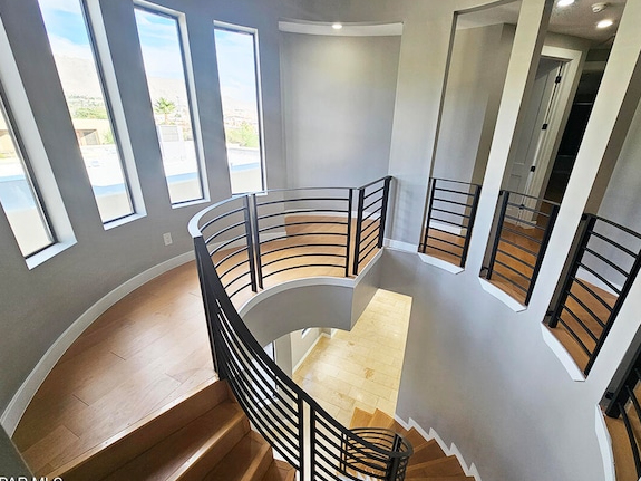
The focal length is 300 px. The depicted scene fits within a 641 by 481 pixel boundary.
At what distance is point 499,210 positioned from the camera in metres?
2.58

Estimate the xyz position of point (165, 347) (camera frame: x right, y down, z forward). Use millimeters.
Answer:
(-1088, 755, 2147)

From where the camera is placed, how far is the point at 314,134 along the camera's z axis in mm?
4322

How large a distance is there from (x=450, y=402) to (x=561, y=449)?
1.62m

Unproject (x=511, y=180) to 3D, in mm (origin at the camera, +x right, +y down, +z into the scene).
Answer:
(2802, -884, 4280)

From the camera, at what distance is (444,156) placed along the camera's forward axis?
12.7 feet

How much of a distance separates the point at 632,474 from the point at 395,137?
3.00 m

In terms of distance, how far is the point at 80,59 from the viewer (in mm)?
2302

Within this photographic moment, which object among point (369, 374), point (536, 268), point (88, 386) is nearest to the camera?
point (88, 386)

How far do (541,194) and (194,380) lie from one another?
185 inches

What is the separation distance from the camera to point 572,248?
191cm

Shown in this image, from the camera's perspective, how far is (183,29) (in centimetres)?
280

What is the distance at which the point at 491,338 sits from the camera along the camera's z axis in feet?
8.96

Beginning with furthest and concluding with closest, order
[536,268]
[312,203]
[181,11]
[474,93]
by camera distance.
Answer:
[312,203] > [474,93] > [181,11] > [536,268]

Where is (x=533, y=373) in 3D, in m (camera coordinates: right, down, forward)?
(1.61, 1.00, 2.20)

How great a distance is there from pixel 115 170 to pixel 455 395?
4052mm

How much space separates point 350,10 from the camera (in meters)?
3.01

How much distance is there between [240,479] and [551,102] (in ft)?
16.5

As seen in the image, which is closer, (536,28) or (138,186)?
(536,28)

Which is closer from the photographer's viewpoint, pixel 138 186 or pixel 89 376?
pixel 89 376

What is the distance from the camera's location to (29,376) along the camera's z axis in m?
1.81

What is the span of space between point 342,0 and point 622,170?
3042 millimetres

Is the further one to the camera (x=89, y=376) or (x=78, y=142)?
(x=78, y=142)
